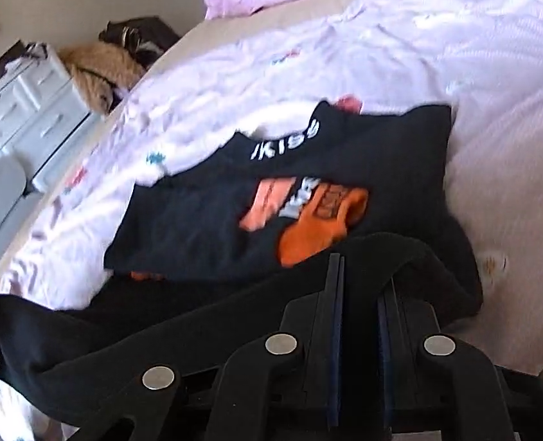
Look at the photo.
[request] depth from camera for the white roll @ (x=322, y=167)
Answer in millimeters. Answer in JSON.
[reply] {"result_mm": null}
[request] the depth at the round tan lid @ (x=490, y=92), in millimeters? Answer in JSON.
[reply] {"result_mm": null}
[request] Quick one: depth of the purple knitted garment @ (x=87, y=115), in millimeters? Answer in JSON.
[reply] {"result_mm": null}
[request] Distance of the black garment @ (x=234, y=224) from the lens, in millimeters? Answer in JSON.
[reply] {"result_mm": 393}
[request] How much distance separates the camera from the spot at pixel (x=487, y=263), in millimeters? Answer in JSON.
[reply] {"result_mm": 229}
